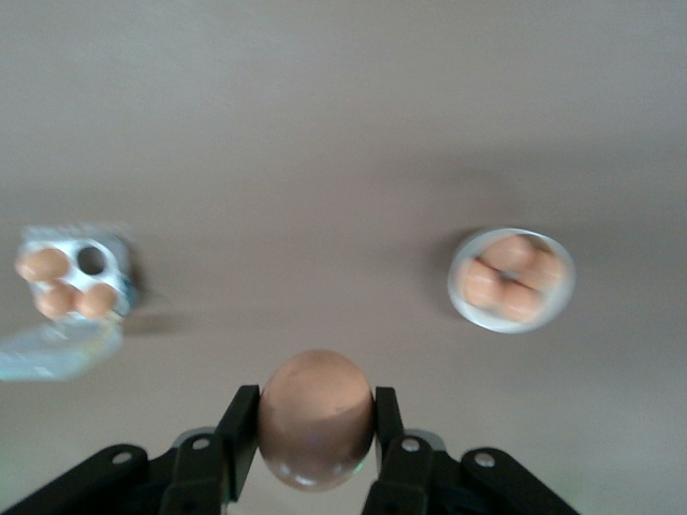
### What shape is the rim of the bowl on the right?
Round

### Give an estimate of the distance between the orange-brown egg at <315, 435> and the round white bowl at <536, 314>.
around 37.7 cm

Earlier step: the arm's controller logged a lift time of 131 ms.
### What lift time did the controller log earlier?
131 ms

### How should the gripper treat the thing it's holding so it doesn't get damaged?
Squeeze gently and avoid dropping it

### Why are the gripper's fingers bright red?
They aren't red; they're black

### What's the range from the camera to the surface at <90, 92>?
around 42.6 cm

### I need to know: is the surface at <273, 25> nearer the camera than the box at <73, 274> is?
yes

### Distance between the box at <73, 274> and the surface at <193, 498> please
around 46.2 cm

